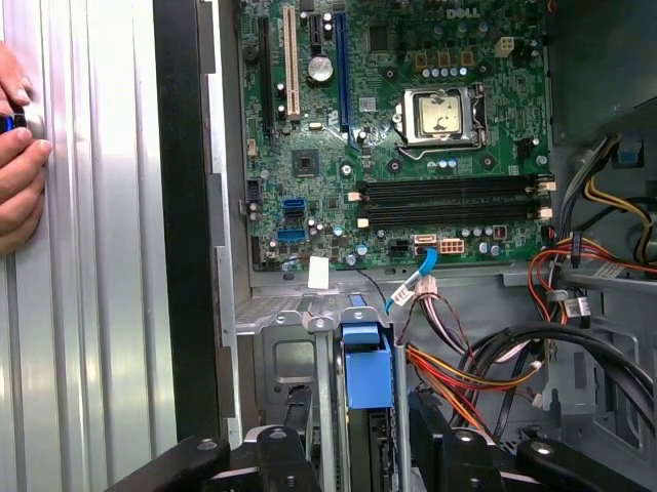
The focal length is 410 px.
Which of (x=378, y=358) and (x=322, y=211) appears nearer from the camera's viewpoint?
(x=378, y=358)

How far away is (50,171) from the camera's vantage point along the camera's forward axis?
34.8 cm

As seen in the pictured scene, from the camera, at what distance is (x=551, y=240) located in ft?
1.046

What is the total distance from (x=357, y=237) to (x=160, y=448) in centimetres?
24.8

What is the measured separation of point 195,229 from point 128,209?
211mm

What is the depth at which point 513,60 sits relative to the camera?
1.061 feet

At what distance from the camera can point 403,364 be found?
0.198 m

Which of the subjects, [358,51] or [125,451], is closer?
[358,51]

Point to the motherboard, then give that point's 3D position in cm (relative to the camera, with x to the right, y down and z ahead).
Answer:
(411, 134), at (6.6, -9.2, 32.1)

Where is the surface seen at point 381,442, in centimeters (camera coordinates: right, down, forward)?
(2.5, 9.1, 19.3)

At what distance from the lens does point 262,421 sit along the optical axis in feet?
1.123

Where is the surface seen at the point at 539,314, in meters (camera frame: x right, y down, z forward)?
(0.176, 0.053, 0.337)

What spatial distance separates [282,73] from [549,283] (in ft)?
0.872

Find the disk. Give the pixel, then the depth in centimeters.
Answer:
(366, 372), 18.8 centimeters

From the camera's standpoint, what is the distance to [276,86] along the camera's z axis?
32.1cm

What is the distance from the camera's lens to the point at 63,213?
1.140 feet

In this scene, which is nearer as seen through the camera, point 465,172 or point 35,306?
point 465,172

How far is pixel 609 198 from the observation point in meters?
0.279

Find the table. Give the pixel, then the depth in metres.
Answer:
(92, 309), 0.347 metres

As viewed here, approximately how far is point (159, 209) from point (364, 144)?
0.597ft
